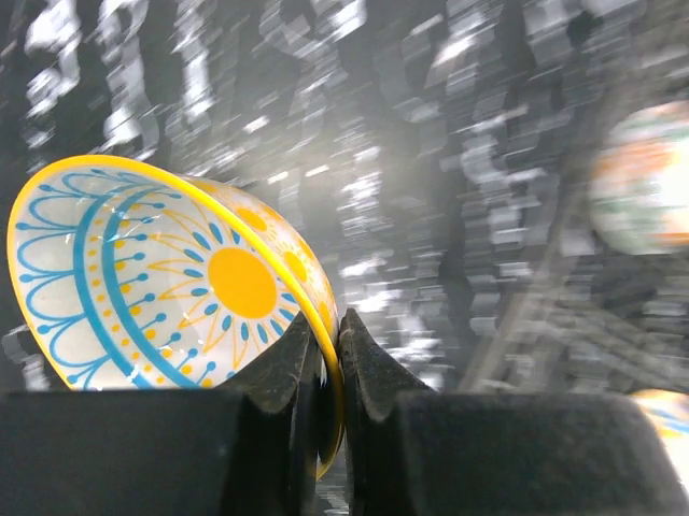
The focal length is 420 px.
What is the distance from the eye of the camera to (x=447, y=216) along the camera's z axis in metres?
0.307

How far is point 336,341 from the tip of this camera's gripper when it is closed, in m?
0.033

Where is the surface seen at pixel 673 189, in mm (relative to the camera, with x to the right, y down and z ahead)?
(237, -50, 293)

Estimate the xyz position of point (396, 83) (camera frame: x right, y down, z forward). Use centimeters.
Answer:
(4.0, -11.9, 28.2)

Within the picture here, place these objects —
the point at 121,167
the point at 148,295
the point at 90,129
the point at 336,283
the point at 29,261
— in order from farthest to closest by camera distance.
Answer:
the point at 336,283 → the point at 90,129 → the point at 148,295 → the point at 29,261 → the point at 121,167

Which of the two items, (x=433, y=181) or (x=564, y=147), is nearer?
(x=433, y=181)

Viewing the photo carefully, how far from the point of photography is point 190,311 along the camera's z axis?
0.173 metres

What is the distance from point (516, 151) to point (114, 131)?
27.2 centimetres

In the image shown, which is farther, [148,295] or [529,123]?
[529,123]

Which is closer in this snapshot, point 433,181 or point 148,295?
point 148,295

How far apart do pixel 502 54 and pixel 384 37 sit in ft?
0.290

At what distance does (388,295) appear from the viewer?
306 millimetres

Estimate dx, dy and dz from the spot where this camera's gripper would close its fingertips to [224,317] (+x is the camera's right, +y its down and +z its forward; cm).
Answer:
(-4.4, 0.4, 2.4)

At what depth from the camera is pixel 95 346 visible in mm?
158

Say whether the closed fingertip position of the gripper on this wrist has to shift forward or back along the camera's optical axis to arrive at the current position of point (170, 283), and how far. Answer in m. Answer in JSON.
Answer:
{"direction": "forward", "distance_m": 0.020}

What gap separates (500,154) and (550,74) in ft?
0.229

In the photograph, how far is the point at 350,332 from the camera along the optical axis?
11.3 centimetres

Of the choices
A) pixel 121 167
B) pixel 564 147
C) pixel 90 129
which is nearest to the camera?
pixel 121 167

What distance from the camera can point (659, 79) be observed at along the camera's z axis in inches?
13.01

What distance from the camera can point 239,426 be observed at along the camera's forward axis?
3.5 cm

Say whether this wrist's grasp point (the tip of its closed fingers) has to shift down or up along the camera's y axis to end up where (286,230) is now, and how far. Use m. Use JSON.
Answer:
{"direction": "up", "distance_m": 0.028}

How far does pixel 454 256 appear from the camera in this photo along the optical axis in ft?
1.030

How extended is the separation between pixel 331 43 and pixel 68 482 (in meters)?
0.284

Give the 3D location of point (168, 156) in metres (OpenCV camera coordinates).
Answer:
(-0.102, -0.064, 0.256)

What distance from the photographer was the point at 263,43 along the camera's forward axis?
0.258 m

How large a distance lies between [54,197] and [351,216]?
18.9 centimetres

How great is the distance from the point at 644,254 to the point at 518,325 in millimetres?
129
